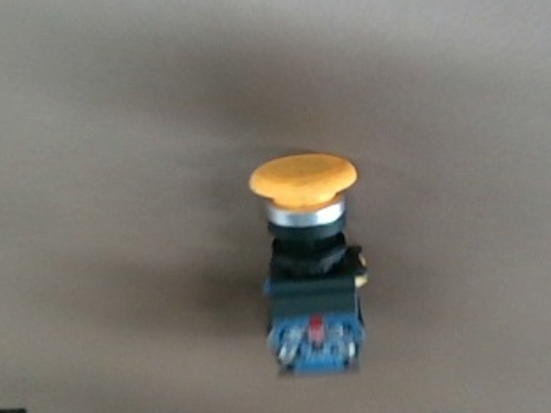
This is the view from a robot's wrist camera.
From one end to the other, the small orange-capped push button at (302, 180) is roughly 37mm.
